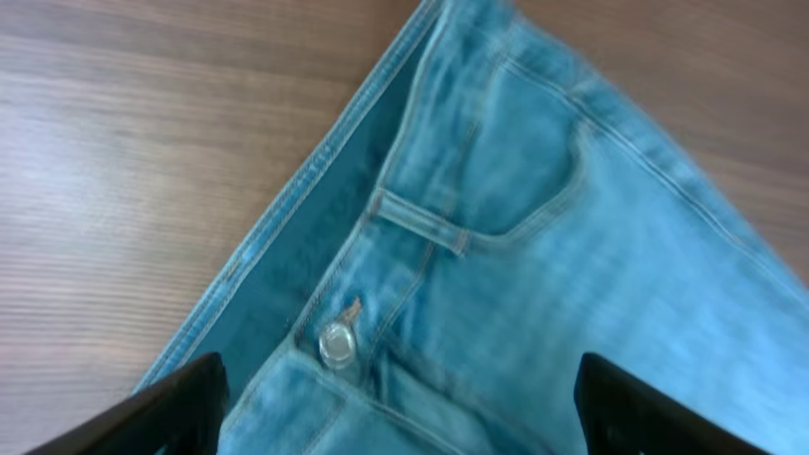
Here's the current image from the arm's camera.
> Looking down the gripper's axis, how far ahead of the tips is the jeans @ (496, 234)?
0.127 metres
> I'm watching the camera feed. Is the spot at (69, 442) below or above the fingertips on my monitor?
below
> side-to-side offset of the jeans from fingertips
right: 0.049 metres
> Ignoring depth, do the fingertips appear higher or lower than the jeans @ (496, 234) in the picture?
lower
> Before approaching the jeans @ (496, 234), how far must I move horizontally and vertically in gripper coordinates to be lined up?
right: 0.049 metres and down: 0.028 metres
